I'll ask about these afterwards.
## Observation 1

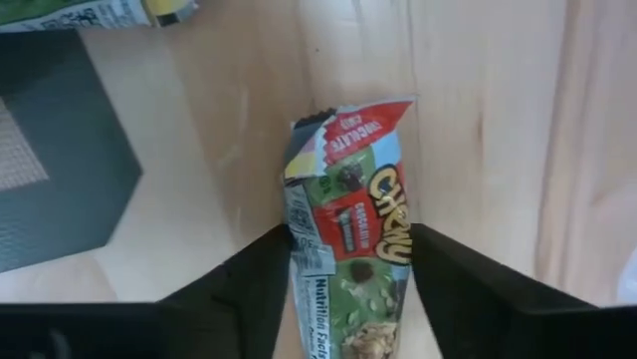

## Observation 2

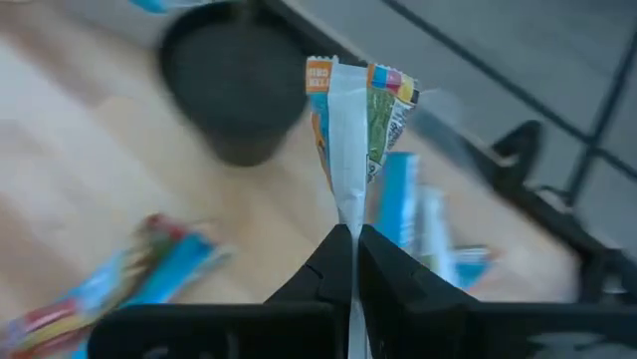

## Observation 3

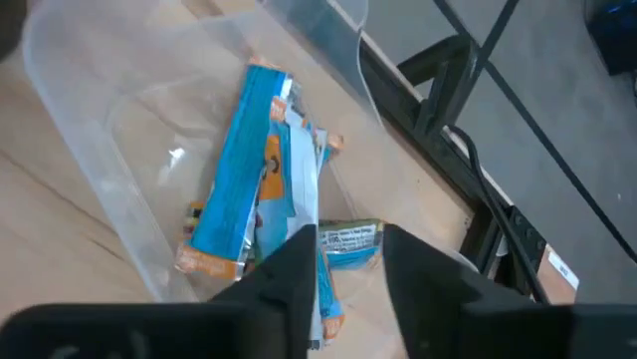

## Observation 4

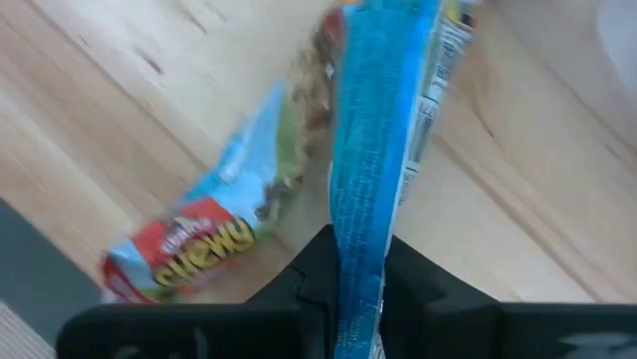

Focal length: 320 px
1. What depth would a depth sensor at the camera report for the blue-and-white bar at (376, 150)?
Around 8.0 cm
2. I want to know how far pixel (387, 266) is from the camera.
Around 7.8 cm
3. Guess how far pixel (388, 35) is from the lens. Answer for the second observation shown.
Around 172.6 cm
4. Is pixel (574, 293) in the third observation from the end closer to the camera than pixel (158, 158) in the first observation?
No
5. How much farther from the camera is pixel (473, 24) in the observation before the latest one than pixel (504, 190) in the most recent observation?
161.3 cm
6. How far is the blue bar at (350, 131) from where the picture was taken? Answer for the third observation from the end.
Around 10.5 cm
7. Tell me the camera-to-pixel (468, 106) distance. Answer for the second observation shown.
Around 162.0 cm
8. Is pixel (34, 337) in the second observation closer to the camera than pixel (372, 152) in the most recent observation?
No
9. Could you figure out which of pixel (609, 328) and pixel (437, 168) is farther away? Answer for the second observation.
Pixel (437, 168)
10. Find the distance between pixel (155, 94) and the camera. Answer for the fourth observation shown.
Around 13.4 cm
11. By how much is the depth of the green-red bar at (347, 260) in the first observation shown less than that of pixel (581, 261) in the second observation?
24.7 cm
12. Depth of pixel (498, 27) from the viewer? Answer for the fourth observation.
Around 15.8 cm
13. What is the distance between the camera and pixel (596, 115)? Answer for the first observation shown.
Around 10.8 cm
